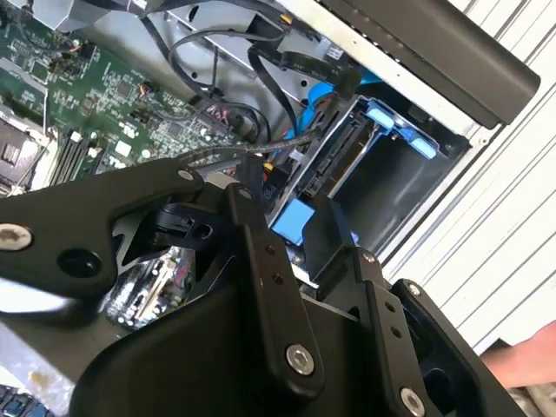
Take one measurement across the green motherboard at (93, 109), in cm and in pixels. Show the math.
True span ≈ 13.5 cm
Edge pixels: (54, 171), (124, 61)
Span in the image = √((124 - 54)² + (171 - 61)²) = 130 px
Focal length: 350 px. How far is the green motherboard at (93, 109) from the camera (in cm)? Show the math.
Distance = focal length · true span / span in the image = 350 · 13.5 / 130 = 36.3 cm
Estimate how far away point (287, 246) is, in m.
0.231
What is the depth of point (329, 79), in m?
0.151
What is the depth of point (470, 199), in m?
0.369
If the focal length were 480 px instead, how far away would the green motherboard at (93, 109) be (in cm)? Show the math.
Distance = focal length · true span / span in the image = 480 · 13.5 / 130 = 49.8 cm
